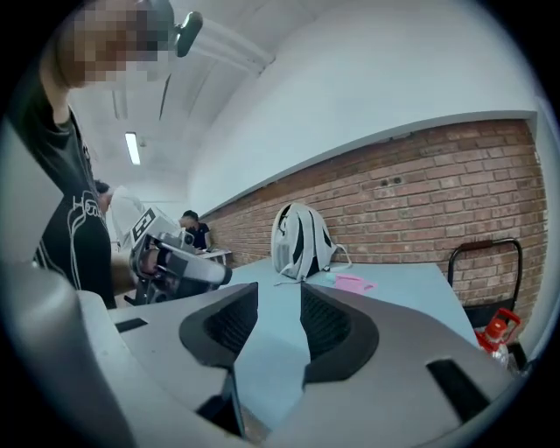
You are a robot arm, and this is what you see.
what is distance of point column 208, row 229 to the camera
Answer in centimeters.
253.7 cm
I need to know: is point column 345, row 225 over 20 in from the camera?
Yes
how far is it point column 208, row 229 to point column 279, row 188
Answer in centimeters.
207.8 cm
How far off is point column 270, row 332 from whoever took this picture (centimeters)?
32.3 cm
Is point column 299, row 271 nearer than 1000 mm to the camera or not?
Yes
